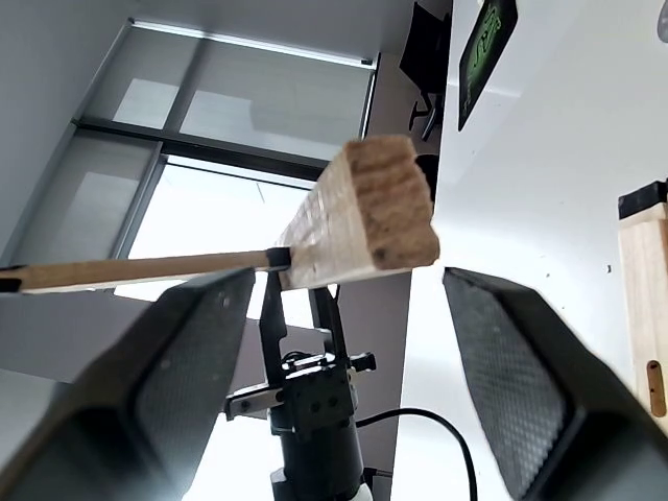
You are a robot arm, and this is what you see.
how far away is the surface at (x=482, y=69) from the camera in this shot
~66.8 cm.
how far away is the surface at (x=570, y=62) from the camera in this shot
~35.3 cm.
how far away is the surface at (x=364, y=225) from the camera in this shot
~8.2 cm.
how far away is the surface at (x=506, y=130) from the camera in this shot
~49.0 cm.
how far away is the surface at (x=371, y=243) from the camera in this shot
~8.1 cm.
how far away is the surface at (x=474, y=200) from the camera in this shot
~56.6 cm.
